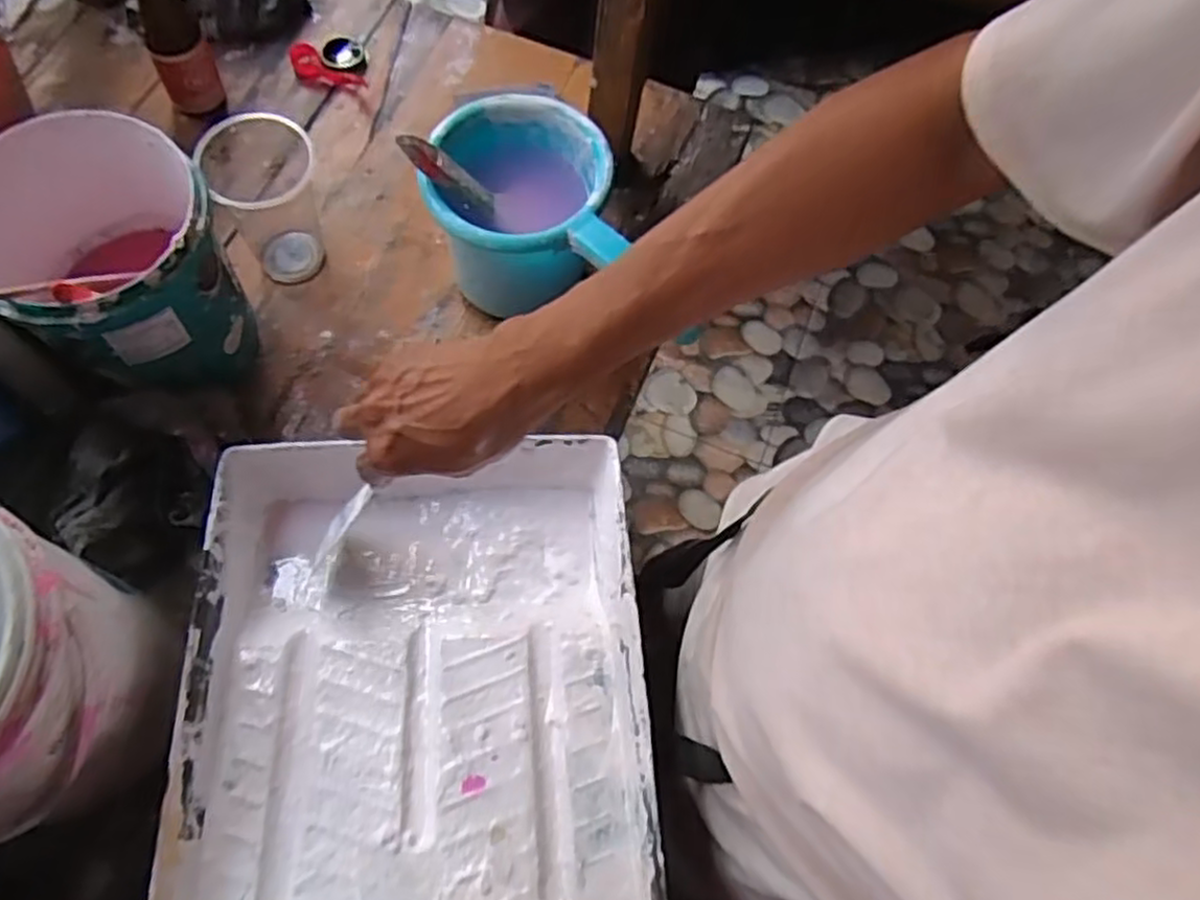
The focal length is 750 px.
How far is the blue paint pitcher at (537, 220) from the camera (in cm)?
61.3
